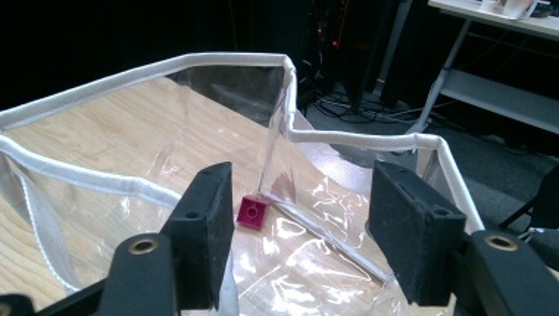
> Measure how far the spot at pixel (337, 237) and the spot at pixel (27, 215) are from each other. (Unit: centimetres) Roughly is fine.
About 30 centimetres
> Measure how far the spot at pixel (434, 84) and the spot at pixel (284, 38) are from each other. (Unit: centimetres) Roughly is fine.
About 85 centimetres
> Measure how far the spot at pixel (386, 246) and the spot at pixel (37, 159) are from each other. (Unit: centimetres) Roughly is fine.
About 16 centimetres
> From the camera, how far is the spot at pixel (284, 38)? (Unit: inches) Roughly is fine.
About 61 inches
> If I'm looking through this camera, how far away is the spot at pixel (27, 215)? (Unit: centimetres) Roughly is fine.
About 21 centimetres
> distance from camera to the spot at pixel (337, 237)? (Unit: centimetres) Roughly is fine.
About 38 centimetres
